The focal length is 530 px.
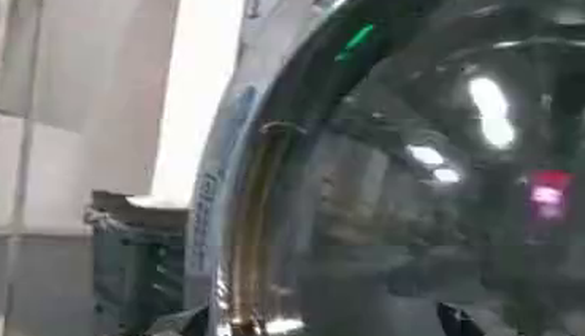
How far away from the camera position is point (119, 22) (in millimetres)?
1662

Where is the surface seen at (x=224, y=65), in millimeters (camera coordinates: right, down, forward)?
(-258, -386, 2025)

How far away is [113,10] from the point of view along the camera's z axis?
64.47 inches

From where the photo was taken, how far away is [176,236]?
4.982 ft

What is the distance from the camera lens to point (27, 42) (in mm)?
1442

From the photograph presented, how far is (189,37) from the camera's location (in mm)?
2207

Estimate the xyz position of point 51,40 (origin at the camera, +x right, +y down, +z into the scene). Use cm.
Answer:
(-67.6, -35.6, 149.9)

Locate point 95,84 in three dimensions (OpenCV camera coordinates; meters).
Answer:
(-0.605, -0.254, 1.639)

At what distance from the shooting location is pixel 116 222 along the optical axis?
142.5 centimetres

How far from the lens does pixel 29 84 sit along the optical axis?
4.762 feet

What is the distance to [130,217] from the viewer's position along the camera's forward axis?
4.760 ft

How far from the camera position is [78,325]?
1.552m
